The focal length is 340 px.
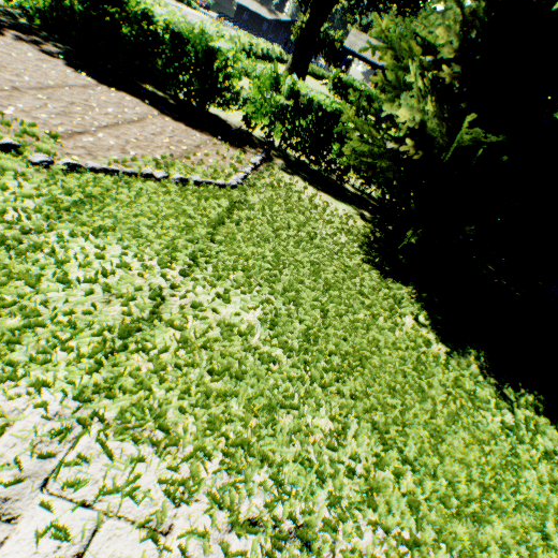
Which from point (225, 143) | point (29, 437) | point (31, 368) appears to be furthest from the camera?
point (225, 143)

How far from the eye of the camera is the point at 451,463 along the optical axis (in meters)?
3.28

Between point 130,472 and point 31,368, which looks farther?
point 31,368

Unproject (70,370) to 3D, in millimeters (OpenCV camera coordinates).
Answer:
(-1493, 647, 2613)

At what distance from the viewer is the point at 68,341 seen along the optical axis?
2797 mm

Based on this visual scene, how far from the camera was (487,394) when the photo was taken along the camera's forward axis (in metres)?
4.41

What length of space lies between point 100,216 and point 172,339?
6.29 feet

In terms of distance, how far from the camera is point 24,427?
89.4 inches

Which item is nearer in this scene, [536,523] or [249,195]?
[536,523]

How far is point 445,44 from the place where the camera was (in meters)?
5.37

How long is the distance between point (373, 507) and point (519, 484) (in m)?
1.84

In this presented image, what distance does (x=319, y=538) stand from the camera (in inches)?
94.8

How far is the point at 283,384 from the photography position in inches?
130

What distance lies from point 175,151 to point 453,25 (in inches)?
207

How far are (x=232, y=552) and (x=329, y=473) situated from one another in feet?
3.01

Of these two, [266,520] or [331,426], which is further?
[331,426]

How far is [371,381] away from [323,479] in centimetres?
125

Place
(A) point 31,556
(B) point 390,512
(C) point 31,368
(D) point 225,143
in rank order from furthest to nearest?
(D) point 225,143, (B) point 390,512, (C) point 31,368, (A) point 31,556

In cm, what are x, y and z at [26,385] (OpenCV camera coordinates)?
(-168, 70, 245)

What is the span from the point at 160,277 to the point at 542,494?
4487mm

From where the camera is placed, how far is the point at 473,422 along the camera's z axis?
12.7 ft

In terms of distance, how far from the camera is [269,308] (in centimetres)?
401

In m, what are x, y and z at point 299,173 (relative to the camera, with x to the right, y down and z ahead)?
(0.56, -2.75, 8.68)
